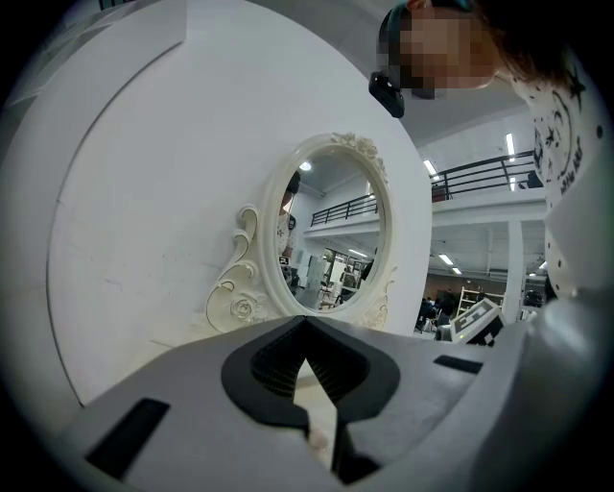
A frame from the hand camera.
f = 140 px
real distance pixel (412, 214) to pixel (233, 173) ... 87.7cm
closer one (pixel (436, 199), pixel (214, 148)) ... Pixel (214, 148)
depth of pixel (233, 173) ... 33.2cm
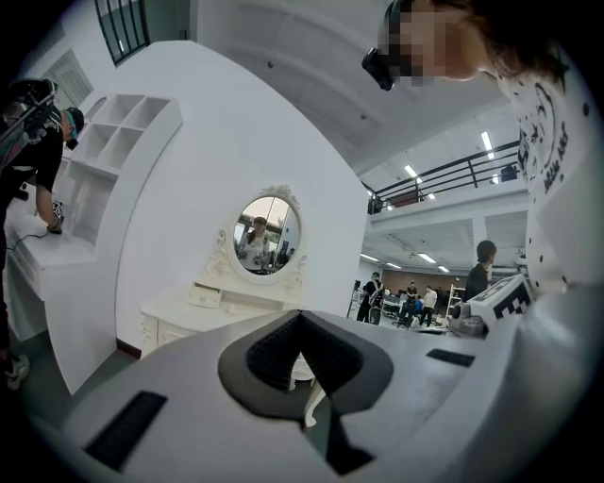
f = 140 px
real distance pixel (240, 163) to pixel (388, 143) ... 399.8cm
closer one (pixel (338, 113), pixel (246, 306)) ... Pixel (246, 306)
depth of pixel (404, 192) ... 289.8cm
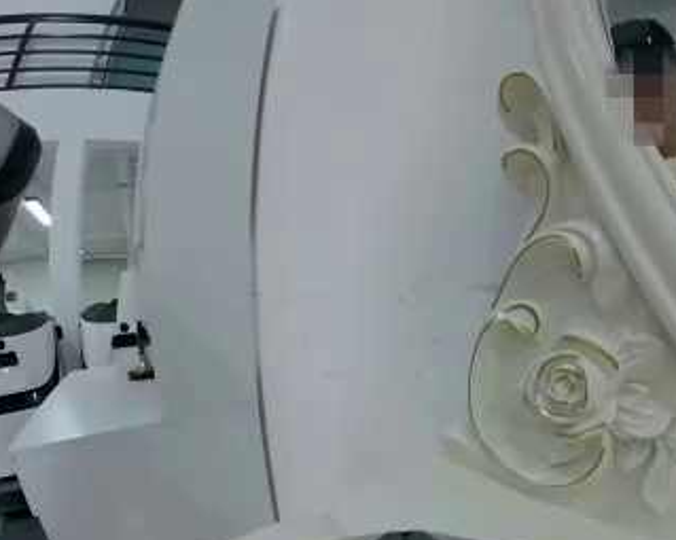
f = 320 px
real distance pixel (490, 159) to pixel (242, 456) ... 83.1cm
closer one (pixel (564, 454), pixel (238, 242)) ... Pixel (564, 454)
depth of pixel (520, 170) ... 21.1cm
